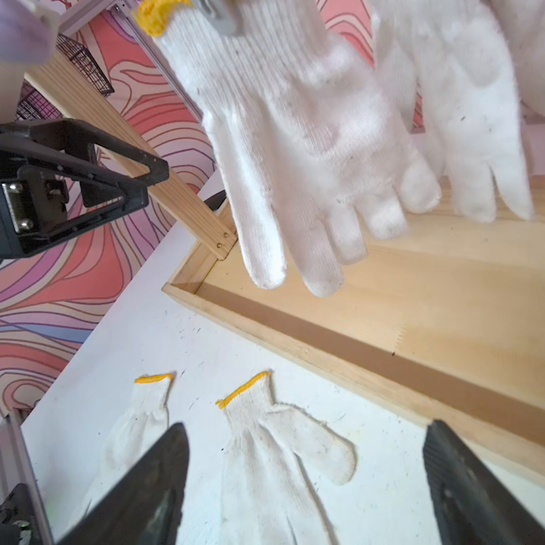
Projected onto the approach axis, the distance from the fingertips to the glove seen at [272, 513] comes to 110 millimeters.
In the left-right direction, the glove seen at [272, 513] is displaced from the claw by 37 millimeters left.
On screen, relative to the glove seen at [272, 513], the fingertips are higher.
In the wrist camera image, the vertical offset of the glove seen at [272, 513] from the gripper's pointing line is 254 millimeters down.
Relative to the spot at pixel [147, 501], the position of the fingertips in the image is higher.
